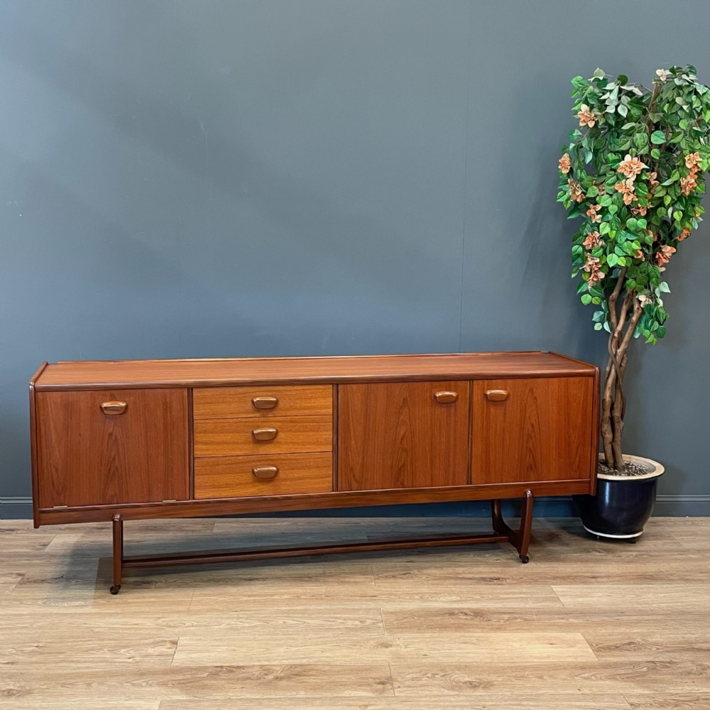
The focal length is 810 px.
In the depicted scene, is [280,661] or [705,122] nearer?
[280,661]

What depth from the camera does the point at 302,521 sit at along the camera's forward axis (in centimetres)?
334

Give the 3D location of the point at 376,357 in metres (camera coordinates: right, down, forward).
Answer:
(0.08, 0.01, 3.10)

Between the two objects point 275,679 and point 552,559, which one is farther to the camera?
point 552,559

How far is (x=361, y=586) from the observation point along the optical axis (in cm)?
272

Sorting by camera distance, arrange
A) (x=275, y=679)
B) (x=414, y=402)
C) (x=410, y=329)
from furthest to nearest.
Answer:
(x=410, y=329), (x=414, y=402), (x=275, y=679)

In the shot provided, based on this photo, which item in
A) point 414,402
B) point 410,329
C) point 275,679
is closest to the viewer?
point 275,679

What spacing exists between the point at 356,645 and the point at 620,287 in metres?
1.64

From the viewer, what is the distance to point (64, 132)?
307 cm

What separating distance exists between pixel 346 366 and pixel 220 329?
0.63 metres

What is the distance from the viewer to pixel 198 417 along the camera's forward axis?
8.68 ft

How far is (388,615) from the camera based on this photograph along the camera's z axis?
8.21 ft

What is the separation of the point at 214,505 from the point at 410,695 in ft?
3.06

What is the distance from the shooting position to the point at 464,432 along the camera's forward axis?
111 inches

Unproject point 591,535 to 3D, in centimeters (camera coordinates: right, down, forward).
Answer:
(93, 71, 321)

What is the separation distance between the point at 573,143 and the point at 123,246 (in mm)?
1762

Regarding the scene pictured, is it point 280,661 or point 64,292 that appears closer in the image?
point 280,661

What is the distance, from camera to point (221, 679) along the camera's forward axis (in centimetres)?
215

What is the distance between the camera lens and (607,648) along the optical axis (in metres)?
2.34

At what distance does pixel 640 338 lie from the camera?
3404 mm

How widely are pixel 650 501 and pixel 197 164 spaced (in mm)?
2170

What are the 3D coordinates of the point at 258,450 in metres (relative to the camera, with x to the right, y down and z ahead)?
(-0.32, 0.32, 2.70)

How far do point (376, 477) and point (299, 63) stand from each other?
160cm
